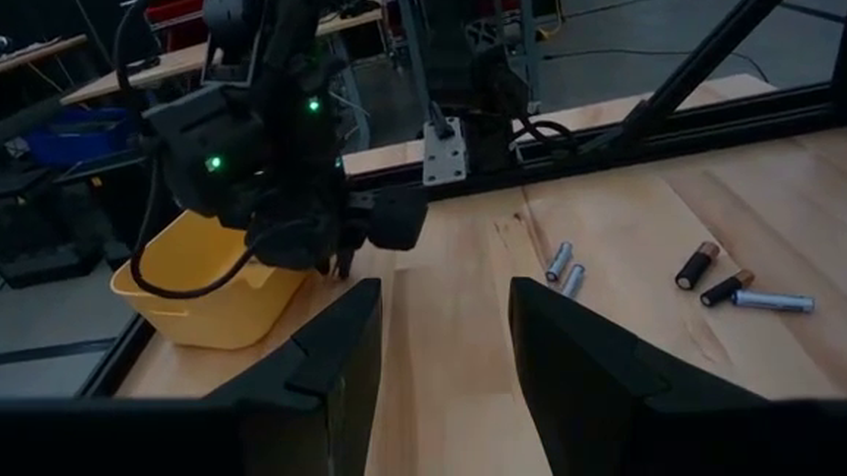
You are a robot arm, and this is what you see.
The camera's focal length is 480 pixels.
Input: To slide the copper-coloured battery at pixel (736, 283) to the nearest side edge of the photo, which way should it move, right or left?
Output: Right.
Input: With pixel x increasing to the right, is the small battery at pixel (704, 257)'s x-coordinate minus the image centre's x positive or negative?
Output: Positive.
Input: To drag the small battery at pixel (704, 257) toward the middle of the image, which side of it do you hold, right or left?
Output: Left.
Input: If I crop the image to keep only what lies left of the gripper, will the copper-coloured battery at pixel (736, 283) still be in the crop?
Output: No.
